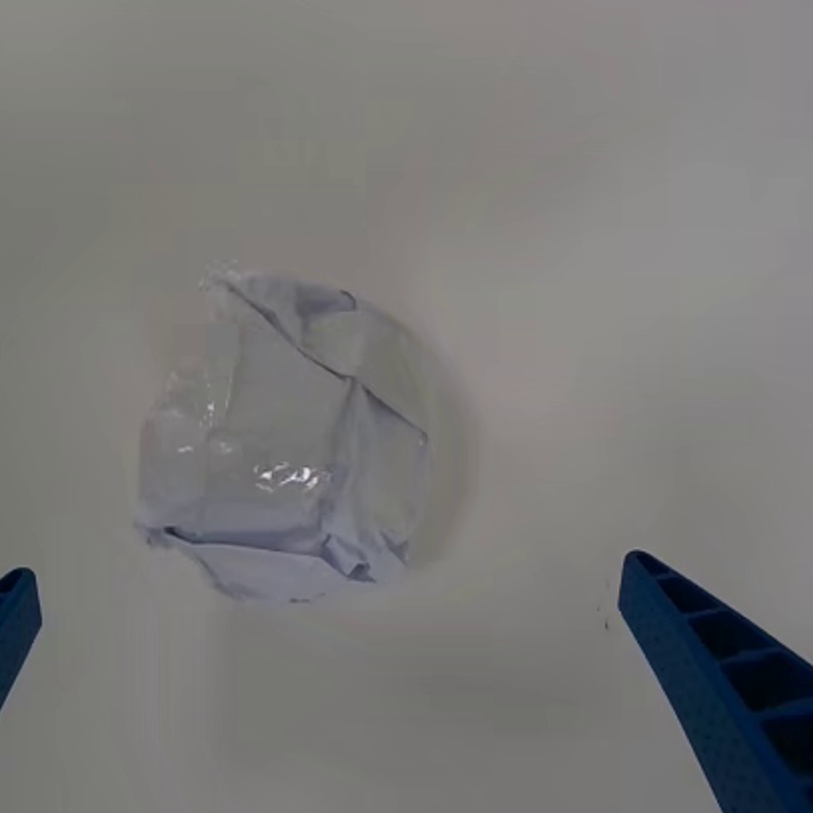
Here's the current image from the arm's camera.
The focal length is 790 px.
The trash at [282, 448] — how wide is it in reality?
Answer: around 6.3 cm
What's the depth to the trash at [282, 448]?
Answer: around 16.1 cm
